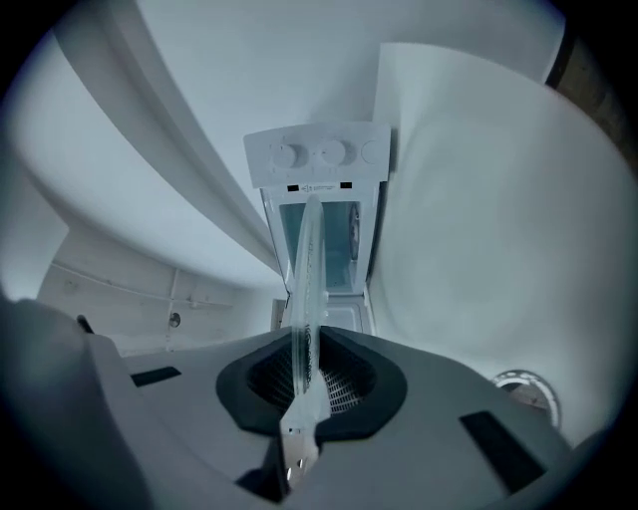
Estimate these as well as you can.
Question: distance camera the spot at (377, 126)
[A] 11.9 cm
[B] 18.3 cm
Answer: B

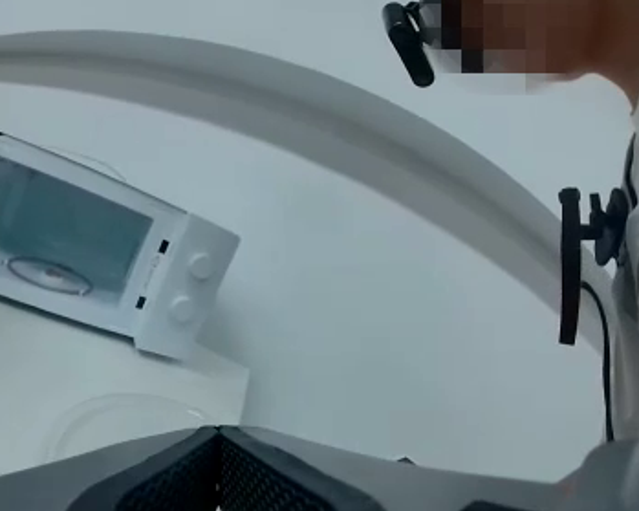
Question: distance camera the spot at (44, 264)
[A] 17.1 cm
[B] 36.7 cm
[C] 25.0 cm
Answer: B

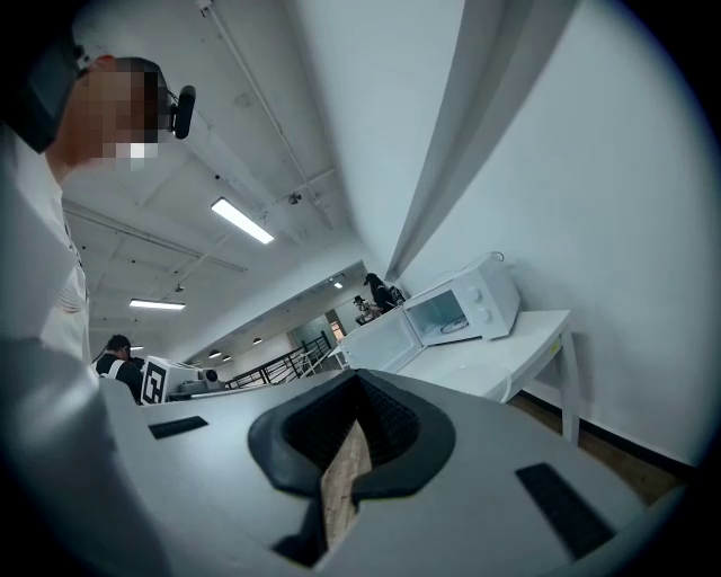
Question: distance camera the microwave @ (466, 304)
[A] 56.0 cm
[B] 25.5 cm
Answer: A

